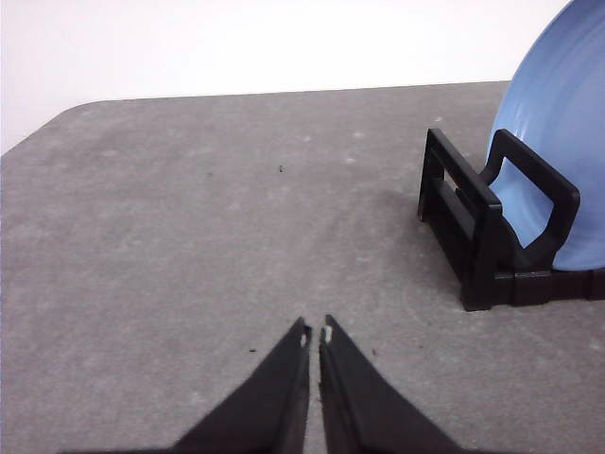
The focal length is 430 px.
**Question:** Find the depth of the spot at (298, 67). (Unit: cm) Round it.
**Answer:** Around 68 centimetres

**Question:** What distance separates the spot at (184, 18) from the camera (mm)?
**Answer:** Around 640 millimetres

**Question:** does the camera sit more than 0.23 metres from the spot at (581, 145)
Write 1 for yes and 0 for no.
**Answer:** 1

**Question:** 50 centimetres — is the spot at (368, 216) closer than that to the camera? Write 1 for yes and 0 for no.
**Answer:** 1

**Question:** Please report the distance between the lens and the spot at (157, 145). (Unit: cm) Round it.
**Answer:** Around 54 centimetres

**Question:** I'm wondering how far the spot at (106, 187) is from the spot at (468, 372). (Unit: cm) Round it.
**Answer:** Around 39 centimetres

